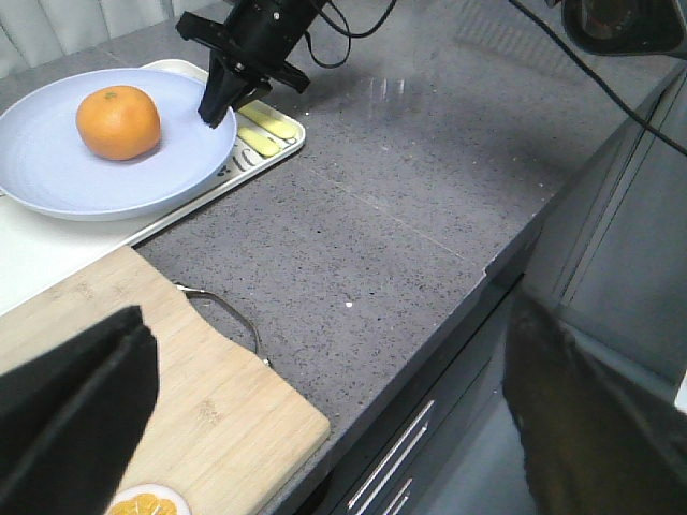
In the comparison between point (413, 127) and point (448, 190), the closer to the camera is point (448, 190).
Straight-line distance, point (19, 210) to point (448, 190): 40.8 cm.
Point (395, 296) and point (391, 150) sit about 20.6 cm from each other.
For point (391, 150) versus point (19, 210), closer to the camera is point (19, 210).
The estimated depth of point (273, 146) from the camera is 56.7 cm.
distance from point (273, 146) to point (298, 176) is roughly 5.1 cm
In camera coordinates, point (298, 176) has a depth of 54.5 cm.
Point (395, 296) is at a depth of 43.3 cm.
